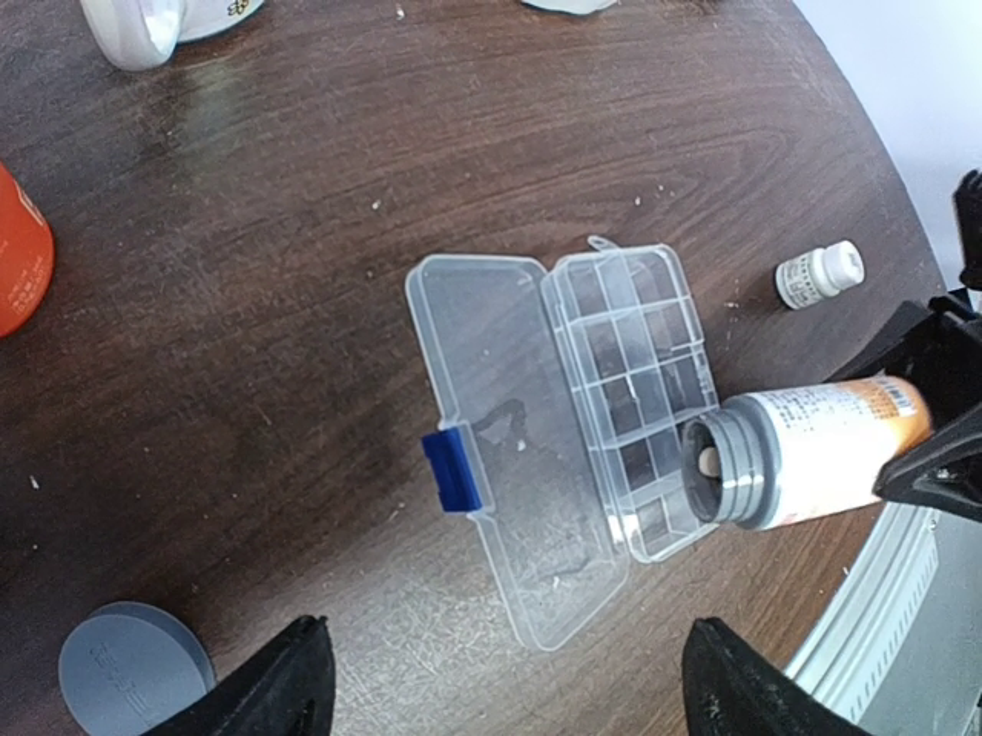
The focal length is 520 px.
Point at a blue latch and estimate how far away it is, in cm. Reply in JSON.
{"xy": [441, 445], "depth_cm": 14.8}
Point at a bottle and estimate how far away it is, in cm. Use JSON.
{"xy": [789, 456], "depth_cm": 15.7}
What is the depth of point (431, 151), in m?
0.199
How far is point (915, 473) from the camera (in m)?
0.153
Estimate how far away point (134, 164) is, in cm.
14.7
